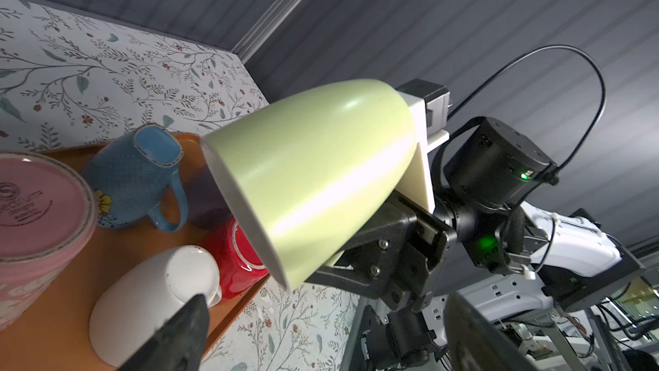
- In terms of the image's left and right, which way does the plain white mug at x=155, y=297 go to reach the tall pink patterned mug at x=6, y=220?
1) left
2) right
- 1)
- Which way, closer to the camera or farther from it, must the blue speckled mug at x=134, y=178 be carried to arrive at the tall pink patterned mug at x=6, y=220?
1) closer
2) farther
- 1)
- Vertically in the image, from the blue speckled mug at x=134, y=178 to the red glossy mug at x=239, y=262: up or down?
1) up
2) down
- 2)
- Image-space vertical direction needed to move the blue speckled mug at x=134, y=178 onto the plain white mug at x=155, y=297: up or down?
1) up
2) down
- 2)
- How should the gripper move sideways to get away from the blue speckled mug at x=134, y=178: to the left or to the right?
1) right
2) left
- 1)
